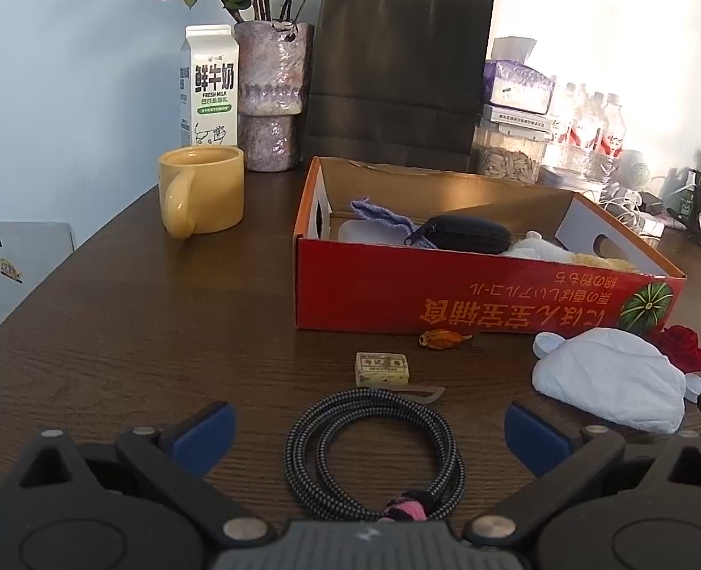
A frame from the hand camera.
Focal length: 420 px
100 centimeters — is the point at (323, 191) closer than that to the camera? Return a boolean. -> True
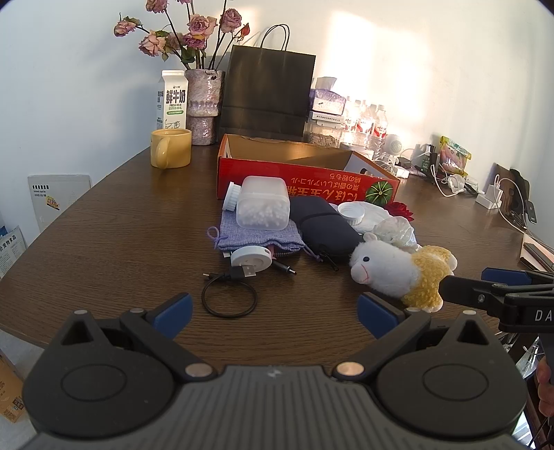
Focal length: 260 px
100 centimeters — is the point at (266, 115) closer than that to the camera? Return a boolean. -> True
